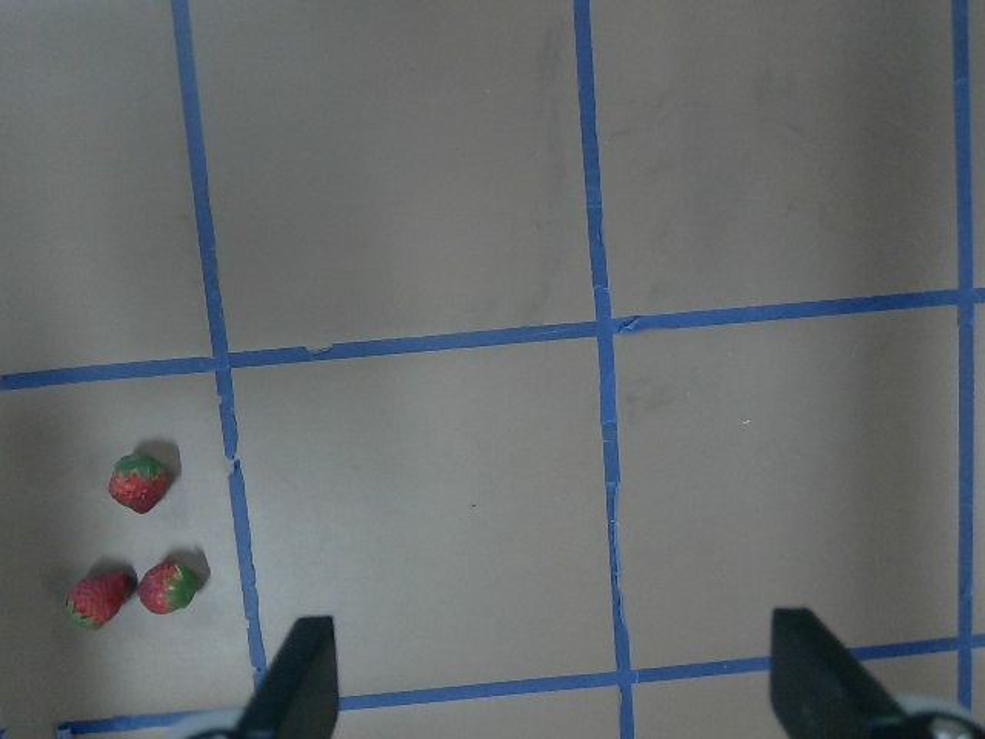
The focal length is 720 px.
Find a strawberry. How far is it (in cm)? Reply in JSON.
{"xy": [139, 484], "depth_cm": 43.0}
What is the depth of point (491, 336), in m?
0.454
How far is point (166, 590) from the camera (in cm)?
43.9
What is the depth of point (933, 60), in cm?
44.1
